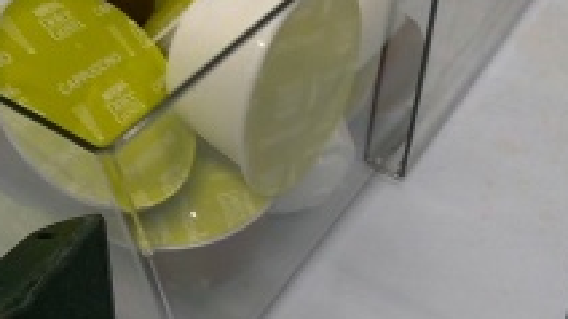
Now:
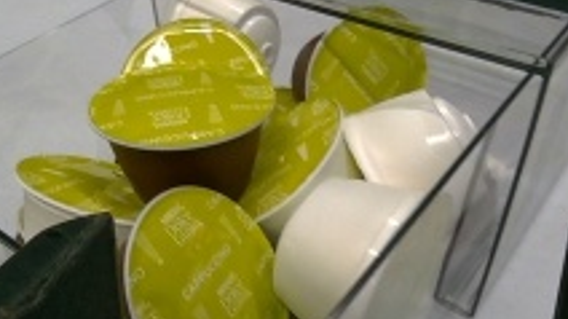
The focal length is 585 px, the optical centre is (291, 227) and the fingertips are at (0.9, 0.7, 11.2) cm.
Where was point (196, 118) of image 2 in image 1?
out of view
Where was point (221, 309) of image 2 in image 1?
[107, 113]
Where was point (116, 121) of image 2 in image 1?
out of view
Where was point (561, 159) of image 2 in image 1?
[497, 32]
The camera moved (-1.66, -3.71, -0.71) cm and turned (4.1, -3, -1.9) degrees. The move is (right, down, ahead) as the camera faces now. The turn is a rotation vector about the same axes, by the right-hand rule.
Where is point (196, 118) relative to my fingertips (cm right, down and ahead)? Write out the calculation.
Match in image 1: out of view, so can't triangulate
Depth ≈ 15.6 cm
Right of the camera = (x − centre x) × depth ÷ focal length = (196 − 291) × 15.6 ÷ 585 = -2.5 cm
Down from the camera = (y − centre y) × depth ÷ focal length = (118 − 227) × 15.6 ÷ 585 = -2.9 cm
From the fingertips = (right, down, depth) − fingertips = (-2.5, -2.9, 15.6) − (0.9, 0.7, 11.2) = (-3.4, -3.6, 4.4) cm
Between the fingers? no
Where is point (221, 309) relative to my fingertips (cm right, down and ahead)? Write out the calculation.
Match in image 1: (107, 113)
Lens distortion: small
With the camera's turn undone = (107, 113) rotated by (-4.1, 3, 1.9) degrees = (145, 152)
Parallax in y = 152 − 309 = -157 px
Pixels from centre = 152 − 227 = -75 px
Depth = (focal length × move down − pixels from centre × move ahead) ÷ parallax = (585 × (-3.71) − (-75) × (-0.71)) ÷ (-157) = (-2170.35 − 53.25) ÷ (-157) = -2223.6 ÷ (-157) = 14.2 cm
Right of the camera = (x − centre x) × depth ÷ focal length = (221 − 291) × 14.2 ÷ 585 = -1.7 cm
Down from the camera = (y − centre y) × depth ÷ focal length = (309 − 227) × 14.2 ÷ 585 = 2.0 cm
From the fingertips = (right, down, depth) − fingertips = (-1.7, 2.0, 14.2) − (0.9, 0.7, 11.2) = (-2.6, 1.3, 3.0) cm
Between the fingers? no
